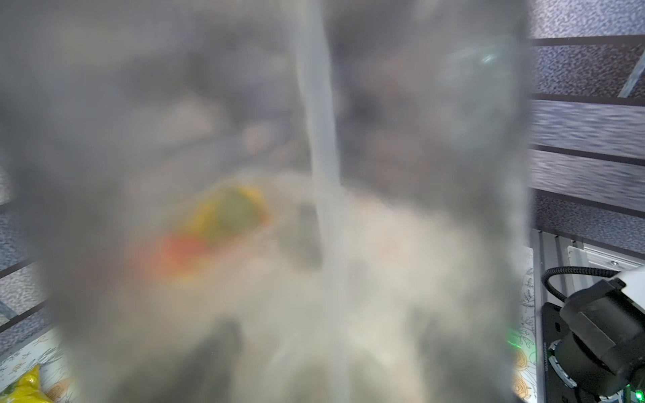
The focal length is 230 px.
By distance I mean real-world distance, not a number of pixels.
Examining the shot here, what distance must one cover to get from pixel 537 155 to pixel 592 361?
36.3 cm

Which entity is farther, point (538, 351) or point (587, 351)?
point (538, 351)

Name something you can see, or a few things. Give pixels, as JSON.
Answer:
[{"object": "pale dip tube", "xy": [320, 139]}, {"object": "bottle wall", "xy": [247, 141]}]

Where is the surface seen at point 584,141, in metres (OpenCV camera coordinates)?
(0.491, -0.105, 0.429)

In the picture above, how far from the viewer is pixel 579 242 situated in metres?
0.50

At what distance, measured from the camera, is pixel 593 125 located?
41.5 cm

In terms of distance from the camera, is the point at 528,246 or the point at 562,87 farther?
the point at 528,246

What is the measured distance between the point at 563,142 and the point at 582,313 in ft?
1.13

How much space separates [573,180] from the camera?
463 mm

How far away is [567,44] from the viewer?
0.39m

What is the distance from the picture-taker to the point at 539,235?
0.53 metres

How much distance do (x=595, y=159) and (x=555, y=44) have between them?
0.713 ft

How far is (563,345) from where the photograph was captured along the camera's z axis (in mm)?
304

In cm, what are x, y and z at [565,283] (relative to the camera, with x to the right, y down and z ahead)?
(45.1, 14.7, 42.5)

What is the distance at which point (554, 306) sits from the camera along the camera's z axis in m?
0.38

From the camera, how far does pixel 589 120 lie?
415mm

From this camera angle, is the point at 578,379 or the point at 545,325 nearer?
the point at 578,379

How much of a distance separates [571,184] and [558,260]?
0.489 ft
